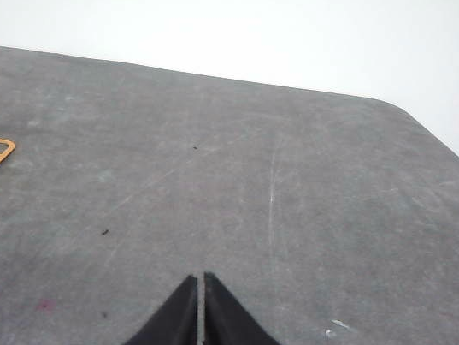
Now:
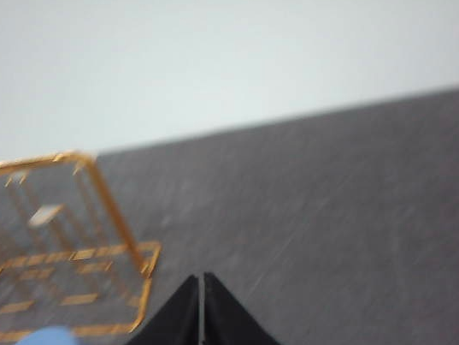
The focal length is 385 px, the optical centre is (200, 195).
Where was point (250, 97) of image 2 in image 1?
[165, 37]
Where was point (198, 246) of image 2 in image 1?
[66, 154]
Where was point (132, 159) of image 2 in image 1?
[12, 59]
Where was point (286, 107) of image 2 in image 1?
[199, 62]
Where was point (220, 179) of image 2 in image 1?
[112, 103]
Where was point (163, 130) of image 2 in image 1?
[60, 41]
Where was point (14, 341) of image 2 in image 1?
out of view
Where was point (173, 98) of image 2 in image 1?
[81, 7]
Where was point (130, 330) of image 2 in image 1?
out of view
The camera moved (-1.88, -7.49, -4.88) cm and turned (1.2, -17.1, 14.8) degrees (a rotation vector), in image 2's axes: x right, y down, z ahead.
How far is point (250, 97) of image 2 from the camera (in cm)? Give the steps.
In image 1: (165, 37)
Lens distortion: small
Without the rotation = (165, 37) rotated by (-1.2, 17.1, -14.8) degrees = (241, 45)
Parallax in y = 45 − 97 = -52 px
Pixels from centre = 45 − 195 = -150 px
Depth = (focal length × move down − pixels from centre × move ahead) / parallax = (385 × (-7.49) − (-150) × (-4.88)) / (-52) = (-2883.65 − 732) / (-52) = -3615.65 / (-52) = 69.5 cm
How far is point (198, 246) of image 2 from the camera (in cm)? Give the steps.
In image 1: (66, 154)
Lens distortion: small
Without the rotation = (66, 154) rotated by (-1.2, 17.1, -14.8) degrees = (180, 183)
Parallax in y = 183 − 246 = -63 px
Pixels from centre = 183 − 195 = -12 px
Depth = (focal length × move down − pixels from centre × move ahead) / parallax = (385 × (-7.49) − (-12) × (-4.88)) / (-63) = (-2883.65 − 58.56) / (-63) = -2942.21 / (-63) = 46.7 cm
